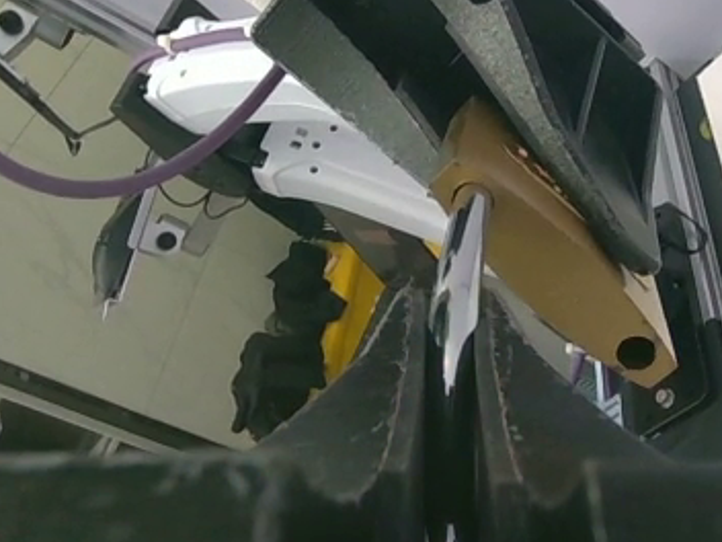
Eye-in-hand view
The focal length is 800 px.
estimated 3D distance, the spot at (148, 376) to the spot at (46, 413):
34.8 cm
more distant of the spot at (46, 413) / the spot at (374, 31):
The spot at (46, 413)
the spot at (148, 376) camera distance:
276.4 cm
